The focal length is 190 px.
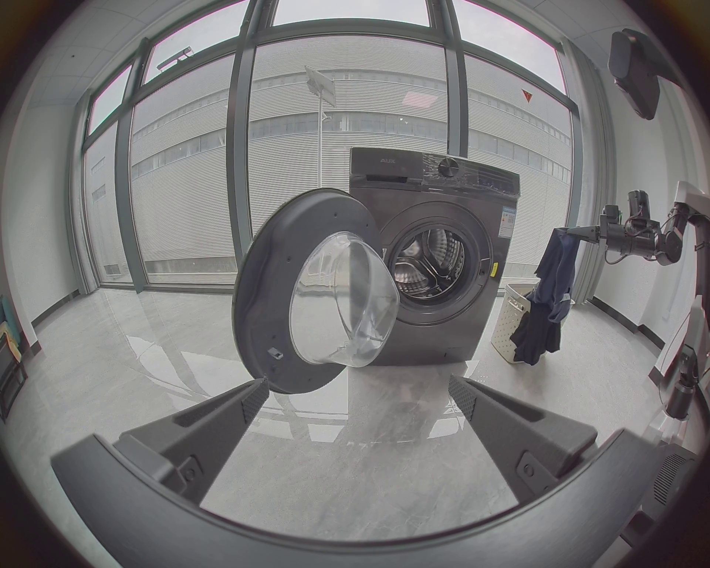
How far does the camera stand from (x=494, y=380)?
2.272 ft

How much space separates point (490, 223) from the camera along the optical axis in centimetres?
55.4

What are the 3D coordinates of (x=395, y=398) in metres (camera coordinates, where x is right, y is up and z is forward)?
(0.154, -0.444, 0.662)

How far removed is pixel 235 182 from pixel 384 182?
42.69 inches

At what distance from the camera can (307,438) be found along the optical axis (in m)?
0.51

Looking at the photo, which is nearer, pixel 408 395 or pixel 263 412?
pixel 263 412

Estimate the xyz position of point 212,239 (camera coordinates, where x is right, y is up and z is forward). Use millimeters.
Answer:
(-1128, 343, 1285)

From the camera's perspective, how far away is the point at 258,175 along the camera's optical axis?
1.16 metres

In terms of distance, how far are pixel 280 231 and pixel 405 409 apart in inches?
27.82

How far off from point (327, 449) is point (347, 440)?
0.07 metres

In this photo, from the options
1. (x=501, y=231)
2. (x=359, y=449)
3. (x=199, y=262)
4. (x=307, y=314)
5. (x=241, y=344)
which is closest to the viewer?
(x=241, y=344)

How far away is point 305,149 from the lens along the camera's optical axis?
1103 millimetres

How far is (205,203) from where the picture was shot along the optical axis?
3.854 ft

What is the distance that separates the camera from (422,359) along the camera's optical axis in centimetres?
78.9

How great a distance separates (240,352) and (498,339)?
3.734ft

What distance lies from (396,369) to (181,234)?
191.2 cm

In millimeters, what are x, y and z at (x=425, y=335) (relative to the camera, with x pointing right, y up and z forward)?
(282, -214, 735)

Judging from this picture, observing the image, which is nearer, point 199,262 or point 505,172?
point 505,172

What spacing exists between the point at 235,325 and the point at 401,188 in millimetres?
538

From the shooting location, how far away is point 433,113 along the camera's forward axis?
98.3 centimetres

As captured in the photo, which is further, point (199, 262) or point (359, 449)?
point (199, 262)

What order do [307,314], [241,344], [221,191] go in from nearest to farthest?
[241,344]
[307,314]
[221,191]

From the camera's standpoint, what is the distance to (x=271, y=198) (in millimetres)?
1230
